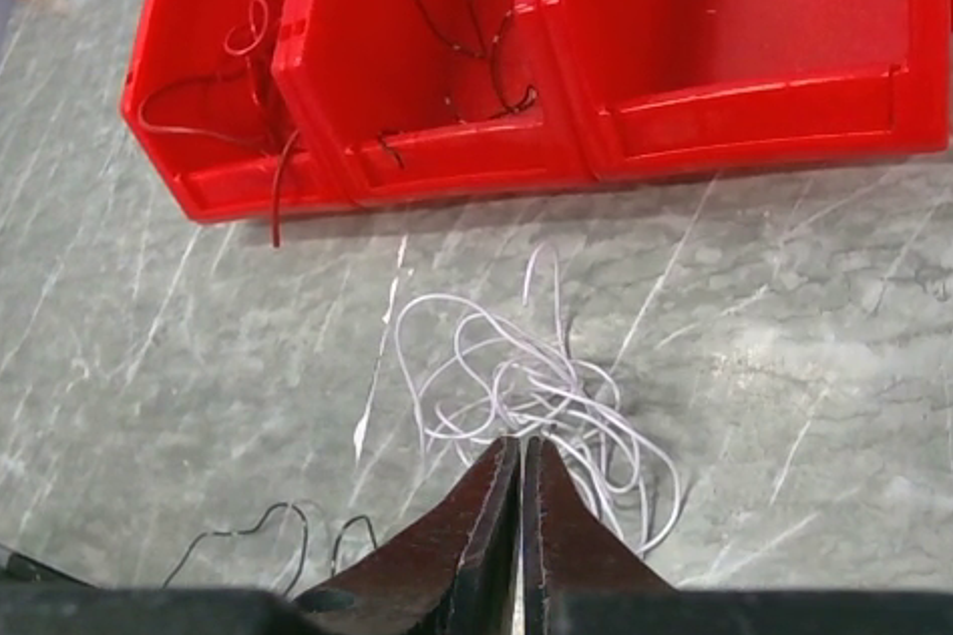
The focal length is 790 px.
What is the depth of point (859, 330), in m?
0.263
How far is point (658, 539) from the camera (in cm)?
28.1
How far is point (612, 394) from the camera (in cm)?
30.4
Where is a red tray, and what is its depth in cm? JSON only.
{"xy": [732, 23], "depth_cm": 30.7}
